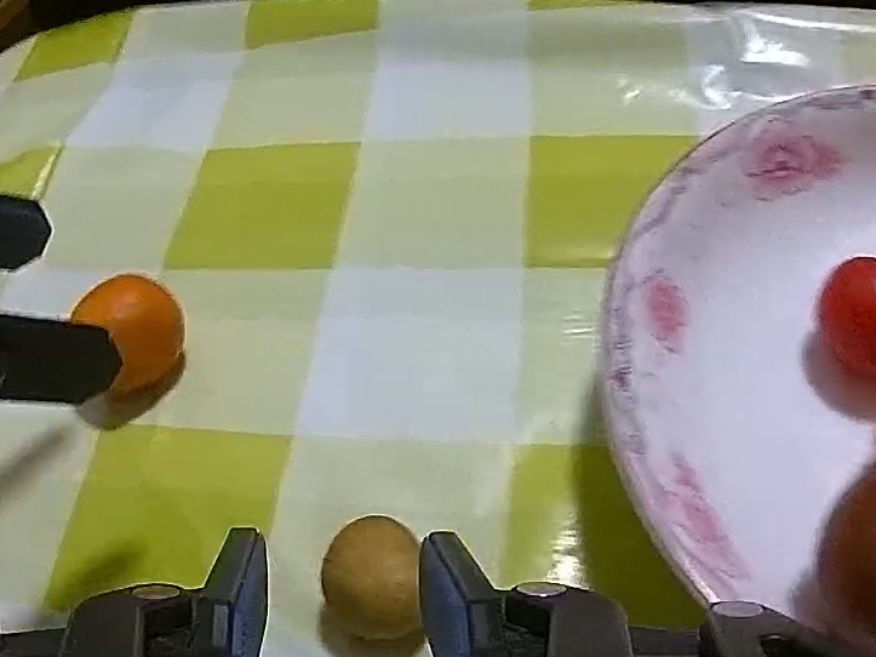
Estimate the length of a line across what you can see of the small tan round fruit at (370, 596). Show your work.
True span ~ 2.8 cm
Endpoints: (368, 515), (372, 642)
Span in pixels = sqrt((372 - 368)**2 + (642 - 515)**2) = 127 px
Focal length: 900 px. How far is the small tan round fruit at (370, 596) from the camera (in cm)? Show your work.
Depth = focal length * true span / span in pixels = 900 * 2.8 / 127 = 19.8 cm
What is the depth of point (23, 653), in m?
0.088
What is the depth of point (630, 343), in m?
0.194
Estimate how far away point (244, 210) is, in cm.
29.4
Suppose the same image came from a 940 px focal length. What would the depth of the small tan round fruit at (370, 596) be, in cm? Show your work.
Depth = focal length * true span / span in pixels = 940 * 2.8 / 127 = 20.7 cm
